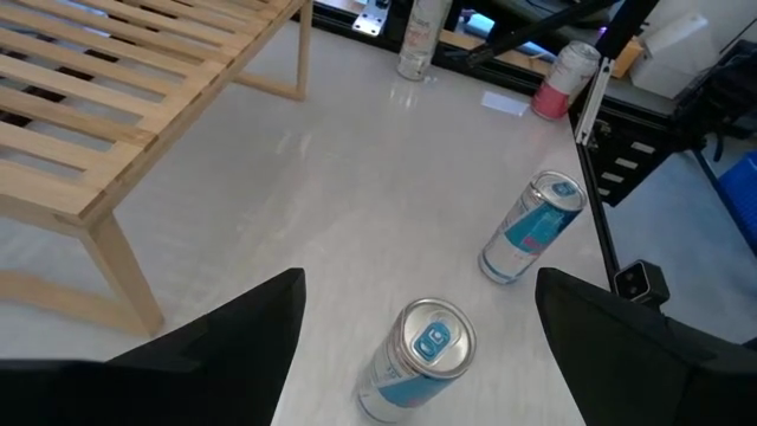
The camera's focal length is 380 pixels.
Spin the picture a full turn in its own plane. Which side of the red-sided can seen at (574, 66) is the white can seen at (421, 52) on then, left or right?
left
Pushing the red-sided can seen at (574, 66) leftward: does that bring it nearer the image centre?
yes
